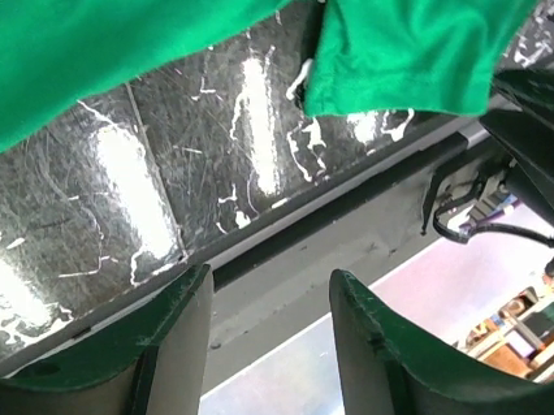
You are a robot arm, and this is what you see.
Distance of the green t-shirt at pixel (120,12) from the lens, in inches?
5.7 in
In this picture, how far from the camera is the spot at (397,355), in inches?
3.3 in
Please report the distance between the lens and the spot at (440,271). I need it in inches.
19.8 in
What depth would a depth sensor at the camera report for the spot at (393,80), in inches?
9.5 in
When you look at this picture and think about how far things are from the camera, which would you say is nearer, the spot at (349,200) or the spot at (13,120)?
the spot at (13,120)
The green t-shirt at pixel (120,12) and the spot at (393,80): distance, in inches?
5.5 in
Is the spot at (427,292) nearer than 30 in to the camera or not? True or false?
true
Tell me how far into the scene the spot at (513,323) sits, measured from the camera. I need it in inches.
124.3 in
